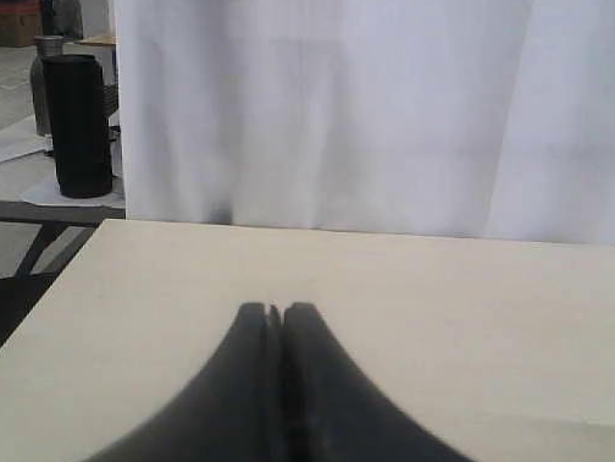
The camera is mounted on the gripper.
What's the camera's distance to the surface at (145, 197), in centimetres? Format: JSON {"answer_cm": 67.1}
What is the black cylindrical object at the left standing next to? a grey bottle-like container
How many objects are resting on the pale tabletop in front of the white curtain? There are zero objects resting on it.
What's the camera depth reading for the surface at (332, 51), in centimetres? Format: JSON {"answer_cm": 59.6}
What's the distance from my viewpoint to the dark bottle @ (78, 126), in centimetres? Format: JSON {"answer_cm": 69.3}
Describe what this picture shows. A bare, pale tabletop stands before a hanging white cloth, with dark gripper fingers blurred in the foreground and a couple of upright cylindrical containers in the background at the left.
